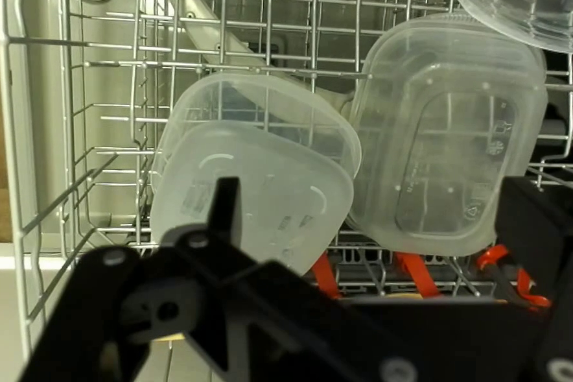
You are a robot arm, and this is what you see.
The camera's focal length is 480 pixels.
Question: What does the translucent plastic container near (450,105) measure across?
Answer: 15.1 cm

